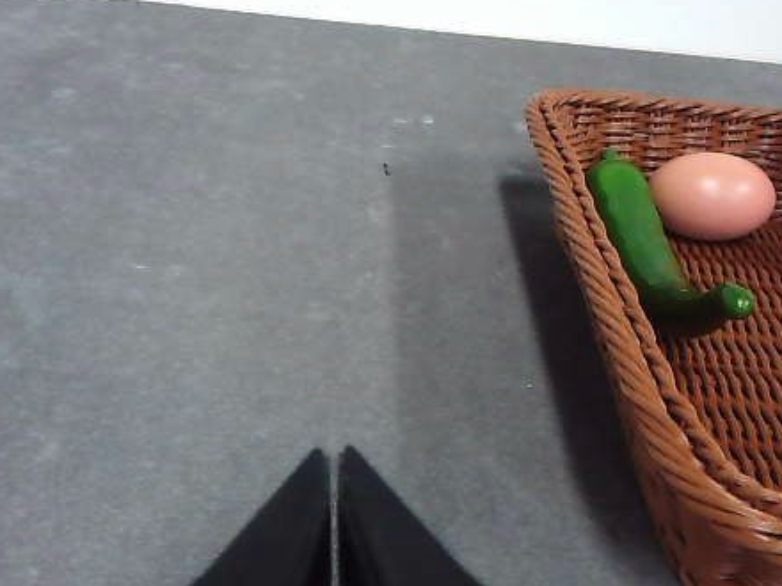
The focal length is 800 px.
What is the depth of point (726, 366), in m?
0.332
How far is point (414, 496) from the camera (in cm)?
27.3
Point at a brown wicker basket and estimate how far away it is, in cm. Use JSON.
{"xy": [758, 421], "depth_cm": 30.5}
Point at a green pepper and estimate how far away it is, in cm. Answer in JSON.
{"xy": [670, 300], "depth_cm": 31.6}
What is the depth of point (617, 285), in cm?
27.4
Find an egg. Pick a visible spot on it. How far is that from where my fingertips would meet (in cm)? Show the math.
Where the fingertips would meet: pixel (341, 470), depth: about 12.3 cm
Egg: pixel (710, 196), depth: about 39.2 cm
Forward = object depth - fingertip depth = 39.2 - 12.3 = 26.9 cm
Right of the fingertips: about 18.0 cm
Down from the fingertips: about -6.8 cm
Distance = sqrt(forward^2 + right^2 + down^2) = sqrt(26.9^2 + 18.0^2 + (-6.8)^2) = 33.1 cm
